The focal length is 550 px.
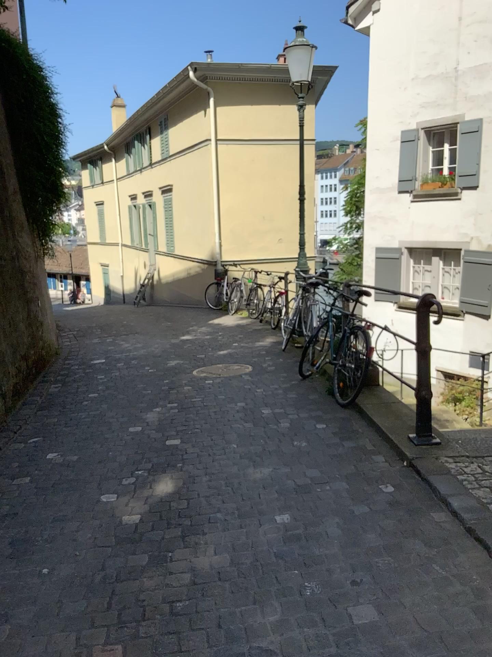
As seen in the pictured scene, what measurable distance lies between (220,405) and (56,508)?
2050 mm

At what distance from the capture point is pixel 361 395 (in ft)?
15.7

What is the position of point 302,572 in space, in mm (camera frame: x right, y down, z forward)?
(234, 1036, 2332)

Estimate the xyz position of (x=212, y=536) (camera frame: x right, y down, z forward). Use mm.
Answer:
(-166, 1015, 2676)

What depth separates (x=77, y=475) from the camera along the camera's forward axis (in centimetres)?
354

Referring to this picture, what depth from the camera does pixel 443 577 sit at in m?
2.22

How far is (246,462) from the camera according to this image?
140 inches

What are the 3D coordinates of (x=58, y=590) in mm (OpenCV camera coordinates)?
(-794, 1111, 2330)

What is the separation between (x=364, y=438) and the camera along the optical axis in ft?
12.6

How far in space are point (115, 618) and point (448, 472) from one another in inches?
76.6

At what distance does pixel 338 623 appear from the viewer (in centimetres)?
200

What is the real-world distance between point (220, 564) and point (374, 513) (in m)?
0.84

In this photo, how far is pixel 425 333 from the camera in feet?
11.2

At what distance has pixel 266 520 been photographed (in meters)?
2.79

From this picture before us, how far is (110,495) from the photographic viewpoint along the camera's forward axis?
320 cm

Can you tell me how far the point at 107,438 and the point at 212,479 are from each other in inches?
48.3
